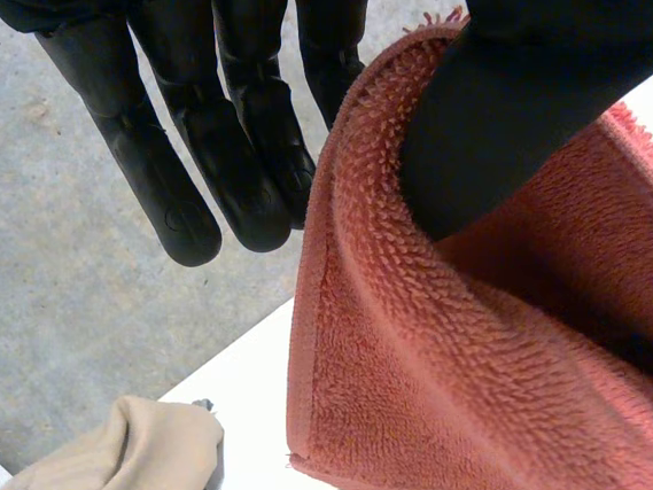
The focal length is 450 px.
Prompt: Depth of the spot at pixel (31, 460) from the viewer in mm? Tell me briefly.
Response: About 595 mm.

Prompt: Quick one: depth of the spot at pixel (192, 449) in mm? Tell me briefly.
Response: Approximately 385 mm.

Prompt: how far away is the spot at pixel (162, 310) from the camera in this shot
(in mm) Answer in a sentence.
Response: The depth is 642 mm.

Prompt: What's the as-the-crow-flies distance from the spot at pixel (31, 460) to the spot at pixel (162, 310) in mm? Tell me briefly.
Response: About 267 mm, straight-line.

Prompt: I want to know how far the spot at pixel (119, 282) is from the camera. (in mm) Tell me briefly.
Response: About 618 mm from the camera.

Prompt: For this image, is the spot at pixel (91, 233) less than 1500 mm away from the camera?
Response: yep

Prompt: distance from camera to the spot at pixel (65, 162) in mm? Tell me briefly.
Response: Roughly 582 mm.

